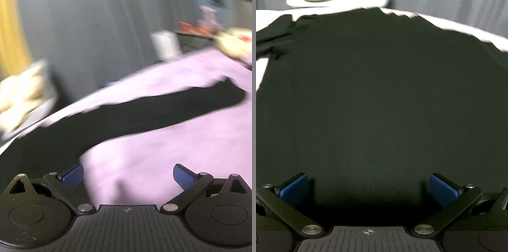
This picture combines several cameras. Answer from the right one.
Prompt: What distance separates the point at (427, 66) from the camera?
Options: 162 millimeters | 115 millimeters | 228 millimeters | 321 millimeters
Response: 228 millimeters

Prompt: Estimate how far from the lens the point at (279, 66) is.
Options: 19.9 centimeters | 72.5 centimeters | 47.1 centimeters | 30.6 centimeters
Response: 19.9 centimeters

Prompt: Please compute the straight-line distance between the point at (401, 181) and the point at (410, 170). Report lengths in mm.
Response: 11 millimeters

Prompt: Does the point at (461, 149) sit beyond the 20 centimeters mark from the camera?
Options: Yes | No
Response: No

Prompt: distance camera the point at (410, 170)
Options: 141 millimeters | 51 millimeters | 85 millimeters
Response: 141 millimeters

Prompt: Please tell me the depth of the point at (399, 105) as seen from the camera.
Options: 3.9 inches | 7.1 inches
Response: 7.1 inches

